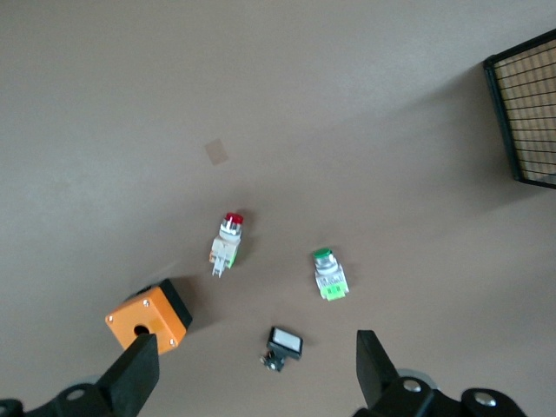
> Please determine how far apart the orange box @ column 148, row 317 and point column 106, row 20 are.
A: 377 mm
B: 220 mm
A
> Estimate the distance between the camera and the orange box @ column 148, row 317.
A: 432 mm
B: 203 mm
A
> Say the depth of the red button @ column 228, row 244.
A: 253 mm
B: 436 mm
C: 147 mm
B
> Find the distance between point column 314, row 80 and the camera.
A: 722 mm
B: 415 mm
B
